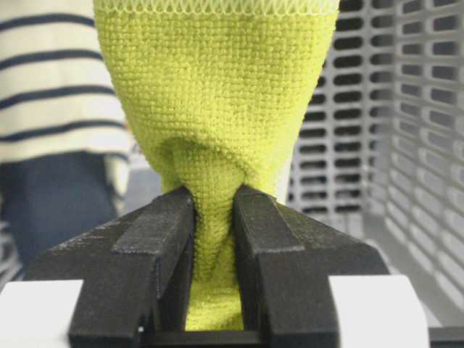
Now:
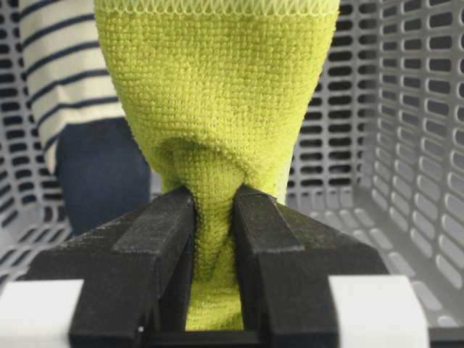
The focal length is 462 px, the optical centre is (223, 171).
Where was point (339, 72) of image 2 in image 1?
[347, 81]
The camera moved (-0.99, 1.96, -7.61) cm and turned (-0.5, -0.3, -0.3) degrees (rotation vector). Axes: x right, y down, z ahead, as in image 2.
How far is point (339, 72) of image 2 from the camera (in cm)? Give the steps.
Same point in image 1: (347, 81)
Lens distortion: small
Without the rotation = (347, 81) rotated by (0.5, 0.3, 0.3) degrees = (350, 77)
Disparity in x = 350 - 339 = 11 px
Pixels from centre = 350 - 223 = 127 px
Depth = (focal length × move right - pixels from centre × move ahead) / disparity = (462 × (-0.99) - 127 × (-7.61)) / 11 = (-457.38 - (-966.47)) / 11 = 509.09 / 11 = 46.3 cm
